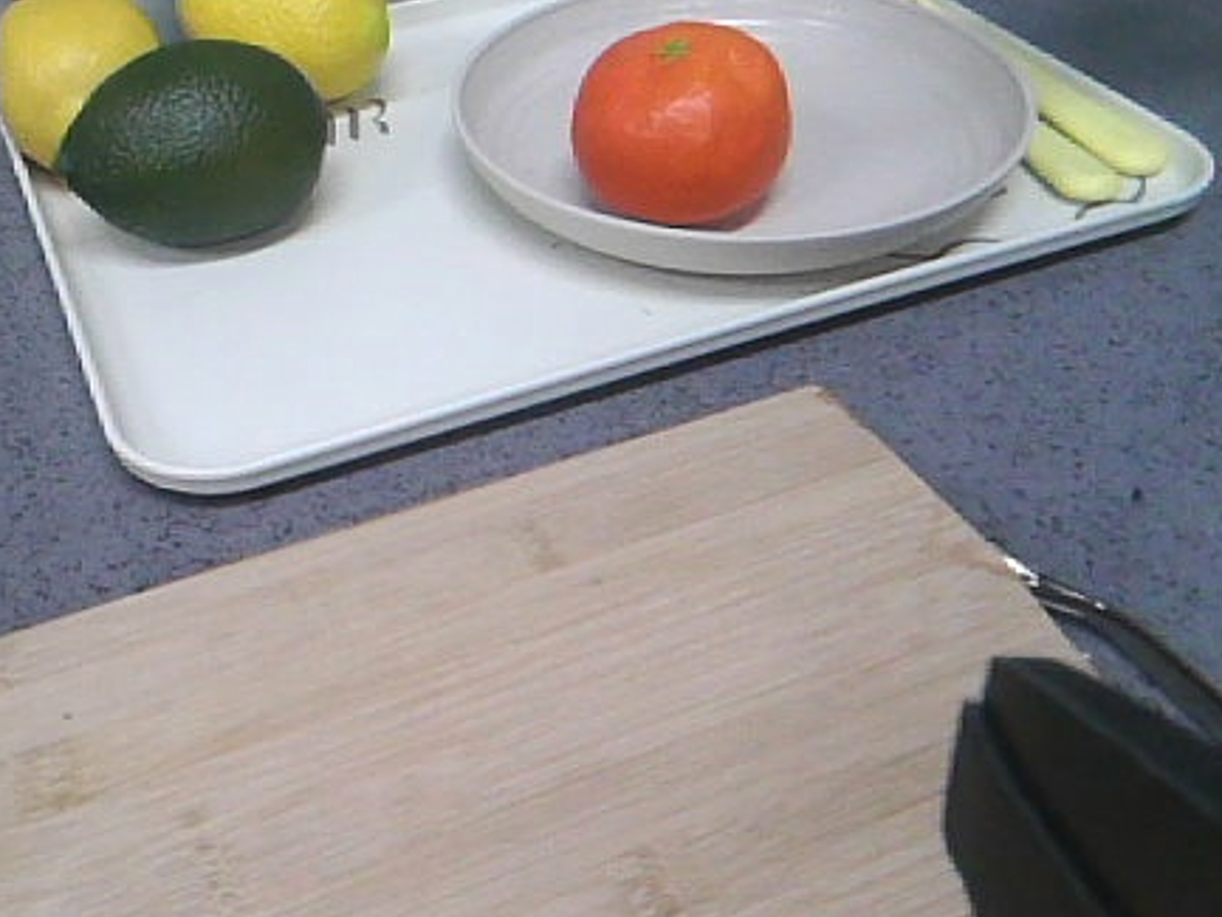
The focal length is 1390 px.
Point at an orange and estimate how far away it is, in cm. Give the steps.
Position in the image: (684, 119)
Endpoints: (571, 124), (791, 124)
Apparent span = 791 − 571 = 220 px
Actual span ≈ 6.9 cm
Depth = focal length × actual span ÷ apparent span = 1390 × 6.9 ÷ 220 = 43.6 cm
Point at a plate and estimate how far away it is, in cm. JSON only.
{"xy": [910, 111], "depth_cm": 52.1}
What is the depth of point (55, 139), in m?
0.473
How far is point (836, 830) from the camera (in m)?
0.275
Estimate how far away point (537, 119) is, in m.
0.526
